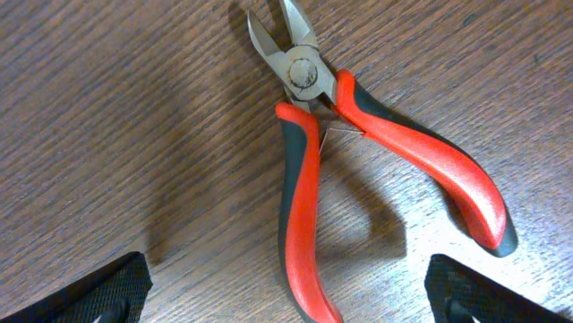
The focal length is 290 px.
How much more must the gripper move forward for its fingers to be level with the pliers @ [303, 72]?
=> 1.3 centimeters
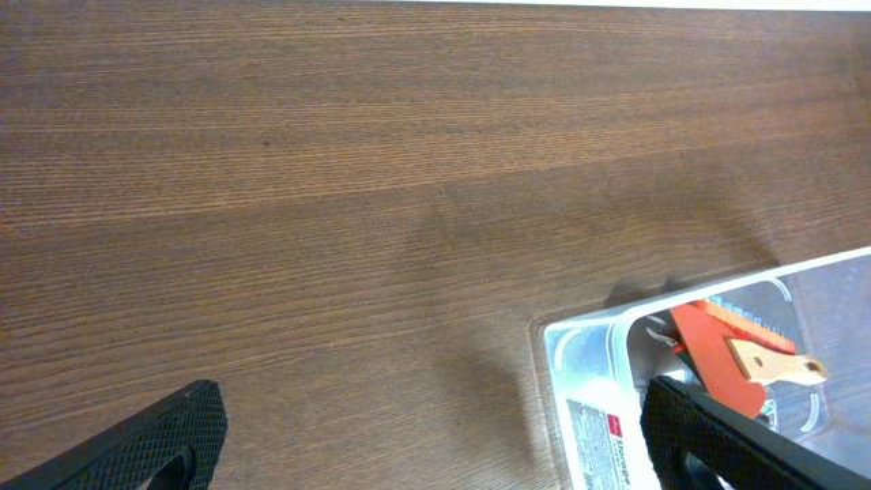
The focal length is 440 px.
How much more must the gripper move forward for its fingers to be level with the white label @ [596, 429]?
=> 13.0 centimeters
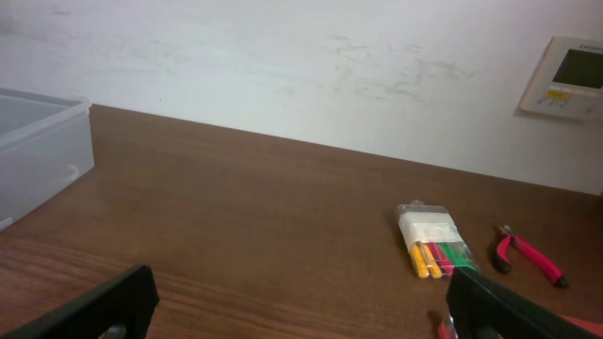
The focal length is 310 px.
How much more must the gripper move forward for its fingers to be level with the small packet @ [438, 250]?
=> 20.8 centimeters
